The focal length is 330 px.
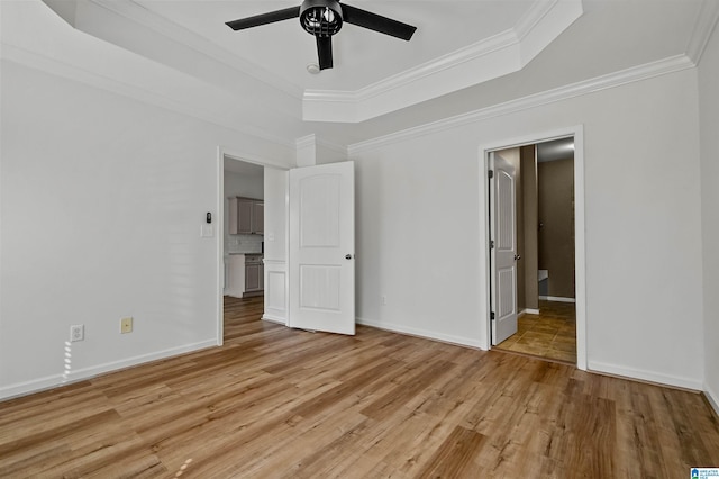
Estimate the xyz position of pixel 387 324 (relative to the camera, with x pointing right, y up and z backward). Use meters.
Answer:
(0.35, -1.09, -4.21)

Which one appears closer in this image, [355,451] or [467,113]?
[355,451]

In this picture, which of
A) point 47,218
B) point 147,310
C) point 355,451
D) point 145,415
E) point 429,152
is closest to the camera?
point 355,451

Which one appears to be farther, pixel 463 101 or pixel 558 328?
pixel 558 328

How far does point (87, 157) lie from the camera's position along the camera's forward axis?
2684mm

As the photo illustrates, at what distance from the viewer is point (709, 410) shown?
209cm

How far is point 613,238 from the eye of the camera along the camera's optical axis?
8.93ft

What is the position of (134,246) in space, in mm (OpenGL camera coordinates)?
(-2029, -66, -2947)

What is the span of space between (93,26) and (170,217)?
1567 millimetres

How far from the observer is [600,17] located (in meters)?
2.03

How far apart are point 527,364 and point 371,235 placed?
7.60ft

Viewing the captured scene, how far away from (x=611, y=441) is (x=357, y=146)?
391 centimetres

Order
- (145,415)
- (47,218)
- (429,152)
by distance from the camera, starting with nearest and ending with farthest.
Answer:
1. (145,415)
2. (47,218)
3. (429,152)

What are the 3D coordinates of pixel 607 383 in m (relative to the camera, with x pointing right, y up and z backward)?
(1.91, -1.11, -2.53)

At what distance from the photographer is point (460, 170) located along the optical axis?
141 inches

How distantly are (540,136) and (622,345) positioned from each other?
192cm

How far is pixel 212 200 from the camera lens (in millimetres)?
3510

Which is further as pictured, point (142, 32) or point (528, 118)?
point (528, 118)

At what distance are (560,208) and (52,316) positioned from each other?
291 inches

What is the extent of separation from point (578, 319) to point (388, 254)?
2117 millimetres

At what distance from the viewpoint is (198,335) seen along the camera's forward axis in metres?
3.37

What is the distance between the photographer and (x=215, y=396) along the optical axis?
2363mm

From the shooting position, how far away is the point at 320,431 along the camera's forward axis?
75.4 inches
